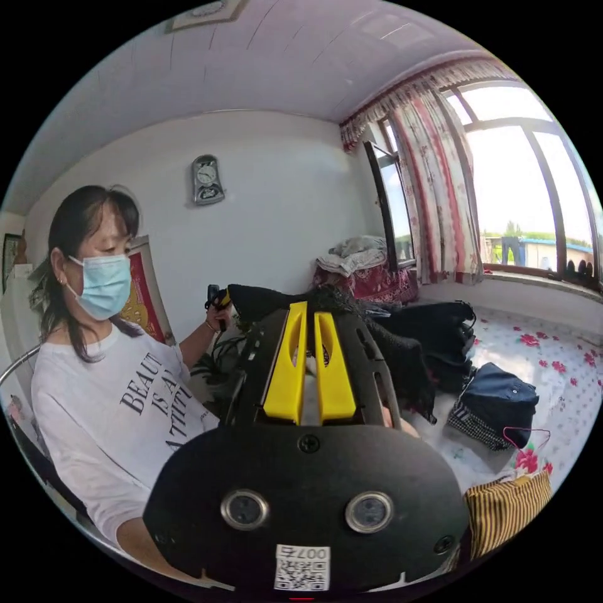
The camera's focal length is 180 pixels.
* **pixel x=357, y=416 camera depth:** 58 millimetres
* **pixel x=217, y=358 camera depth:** 1394 millimetres
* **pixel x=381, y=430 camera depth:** 46 millimetres
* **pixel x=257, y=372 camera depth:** 74 millimetres
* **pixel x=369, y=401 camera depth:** 60 millimetres
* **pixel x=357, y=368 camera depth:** 73 millimetres
